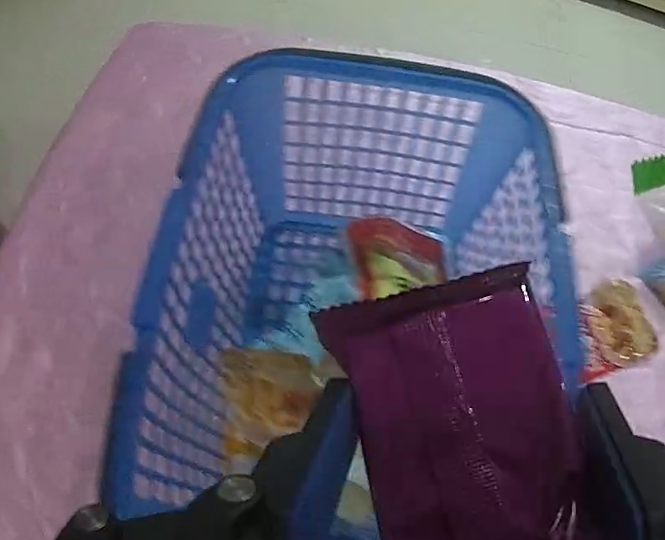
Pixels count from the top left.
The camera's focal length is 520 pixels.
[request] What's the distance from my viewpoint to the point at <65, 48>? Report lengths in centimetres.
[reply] ~111.9 centimetres
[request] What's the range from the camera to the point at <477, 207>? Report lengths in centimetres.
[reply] ~31.0 centimetres
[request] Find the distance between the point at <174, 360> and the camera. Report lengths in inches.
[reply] ~8.5 inches
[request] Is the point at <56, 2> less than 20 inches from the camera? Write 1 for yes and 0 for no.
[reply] 0
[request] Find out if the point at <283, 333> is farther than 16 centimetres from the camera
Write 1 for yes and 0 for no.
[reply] 1
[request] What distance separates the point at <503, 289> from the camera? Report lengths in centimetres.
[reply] ~11.2 centimetres
